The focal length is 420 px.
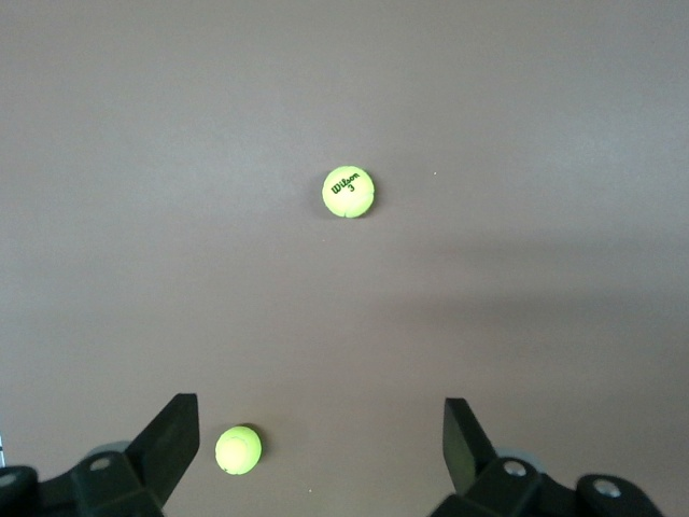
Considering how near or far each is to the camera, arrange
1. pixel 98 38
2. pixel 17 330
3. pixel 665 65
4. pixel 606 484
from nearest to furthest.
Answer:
1. pixel 606 484
2. pixel 665 65
3. pixel 98 38
4. pixel 17 330

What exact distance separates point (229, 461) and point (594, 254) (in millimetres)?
600

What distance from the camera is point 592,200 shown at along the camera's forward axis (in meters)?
0.574

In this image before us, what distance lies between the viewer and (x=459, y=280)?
602 millimetres

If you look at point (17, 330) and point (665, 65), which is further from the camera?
point (17, 330)

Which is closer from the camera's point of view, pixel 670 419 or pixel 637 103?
pixel 637 103

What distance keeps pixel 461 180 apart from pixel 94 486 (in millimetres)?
556

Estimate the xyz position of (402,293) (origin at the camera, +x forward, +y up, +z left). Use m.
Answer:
(0.611, -0.044, -0.079)

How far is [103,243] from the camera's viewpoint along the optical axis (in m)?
0.632

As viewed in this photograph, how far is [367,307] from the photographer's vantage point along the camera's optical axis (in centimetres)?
61.8

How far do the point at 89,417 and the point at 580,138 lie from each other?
0.858m

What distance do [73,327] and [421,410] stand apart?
22.06 inches

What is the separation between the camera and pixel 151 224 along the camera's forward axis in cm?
62.2

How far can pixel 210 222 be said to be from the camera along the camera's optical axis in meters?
0.615

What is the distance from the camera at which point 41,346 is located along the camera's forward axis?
0.664 m

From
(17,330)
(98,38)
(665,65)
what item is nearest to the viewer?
(665,65)

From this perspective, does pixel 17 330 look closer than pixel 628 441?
No

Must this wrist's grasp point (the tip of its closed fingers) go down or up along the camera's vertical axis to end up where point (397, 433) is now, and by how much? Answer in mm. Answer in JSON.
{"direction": "down", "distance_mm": 201}

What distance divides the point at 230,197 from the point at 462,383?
44.0cm

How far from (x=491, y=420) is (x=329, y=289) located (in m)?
0.316

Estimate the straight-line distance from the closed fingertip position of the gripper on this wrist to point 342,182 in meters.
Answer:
0.404

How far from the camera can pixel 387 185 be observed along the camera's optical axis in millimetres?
590

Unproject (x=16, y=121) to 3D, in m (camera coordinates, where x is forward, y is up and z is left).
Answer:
(0.613, 0.210, 0.491)

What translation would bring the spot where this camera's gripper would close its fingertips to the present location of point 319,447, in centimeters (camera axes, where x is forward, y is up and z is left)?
(49.1, -22.8, 3.5)

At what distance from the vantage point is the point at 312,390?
0.642 metres

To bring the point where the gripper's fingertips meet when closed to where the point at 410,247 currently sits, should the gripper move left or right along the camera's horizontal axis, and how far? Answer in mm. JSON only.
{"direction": "right", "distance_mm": 101}

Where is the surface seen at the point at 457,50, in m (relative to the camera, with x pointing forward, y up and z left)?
(0.558, 0.287, -0.147)
